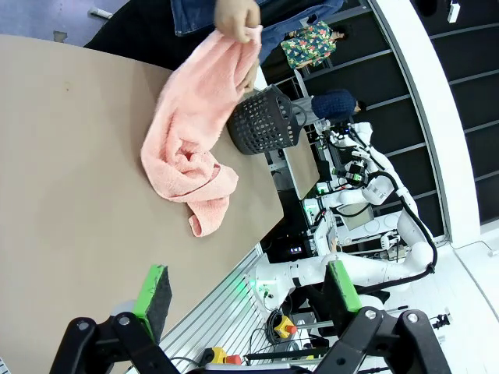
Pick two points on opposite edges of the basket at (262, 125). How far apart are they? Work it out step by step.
Real span ≈ 20.5 cm
Edges: (250, 97), (275, 149)
Span in the image = √((275 - 250)² + (149 - 97)²) = 58 px
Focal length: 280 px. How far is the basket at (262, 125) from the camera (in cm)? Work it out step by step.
Distance from the camera = focal length · real span / span in the image = 280 · 20.5 / 58 = 99.0 cm
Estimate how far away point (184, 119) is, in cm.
64.7
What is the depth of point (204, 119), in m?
0.680
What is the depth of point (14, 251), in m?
0.276
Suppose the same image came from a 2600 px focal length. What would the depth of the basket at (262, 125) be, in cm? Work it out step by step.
Distance from the camera = focal length · real span / span in the image = 2600 · 20.5 / 58 = 919.0 cm
